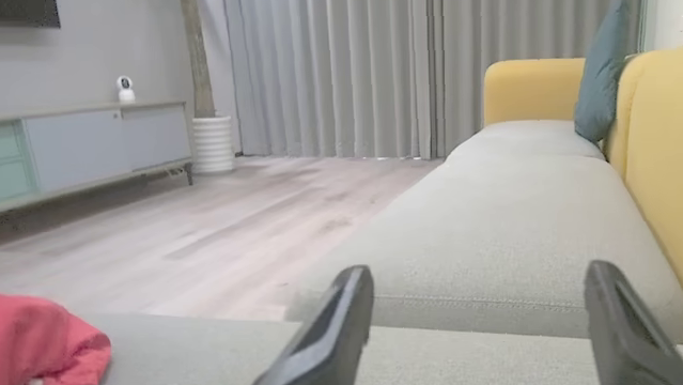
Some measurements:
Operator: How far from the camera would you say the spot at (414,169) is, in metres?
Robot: ~3.47 m
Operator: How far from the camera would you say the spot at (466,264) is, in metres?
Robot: ~0.71 m
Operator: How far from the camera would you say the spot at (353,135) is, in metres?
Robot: ~4.12 m
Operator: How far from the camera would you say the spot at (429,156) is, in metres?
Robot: ~3.88 m
